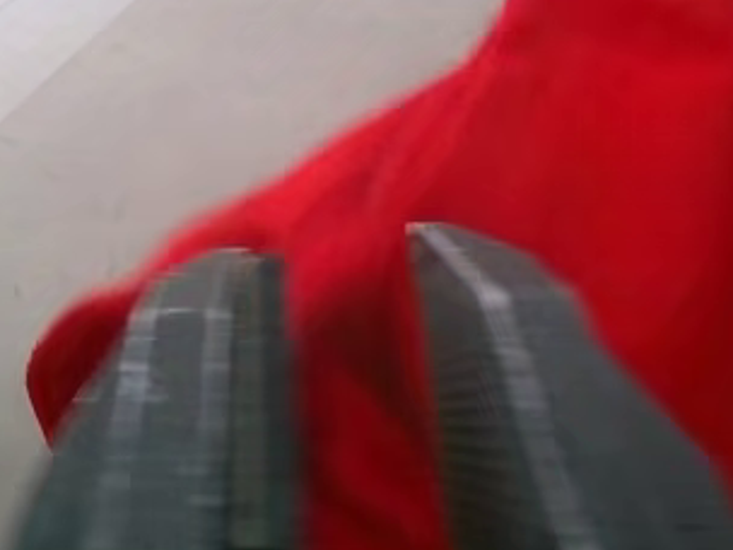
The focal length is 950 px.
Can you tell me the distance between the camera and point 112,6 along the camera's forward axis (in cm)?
25.2

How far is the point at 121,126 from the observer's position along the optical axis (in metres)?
0.214

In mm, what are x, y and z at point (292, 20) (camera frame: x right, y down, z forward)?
(-19, -64, 236)

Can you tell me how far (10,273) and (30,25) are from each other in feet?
0.319

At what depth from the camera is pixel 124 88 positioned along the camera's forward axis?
225 millimetres

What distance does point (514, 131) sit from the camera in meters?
0.150

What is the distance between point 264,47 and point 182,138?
0.036m

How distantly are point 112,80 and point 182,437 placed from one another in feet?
0.599

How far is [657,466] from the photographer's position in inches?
2.59

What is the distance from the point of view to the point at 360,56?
22.2 centimetres

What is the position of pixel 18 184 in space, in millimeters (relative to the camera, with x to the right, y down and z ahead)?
(-78, -20, 205)

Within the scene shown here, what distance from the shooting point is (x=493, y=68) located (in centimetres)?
15.9

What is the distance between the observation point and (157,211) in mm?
194

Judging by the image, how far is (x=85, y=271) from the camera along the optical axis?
184mm

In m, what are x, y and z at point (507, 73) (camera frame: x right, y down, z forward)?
(0.023, -0.033, 0.159)
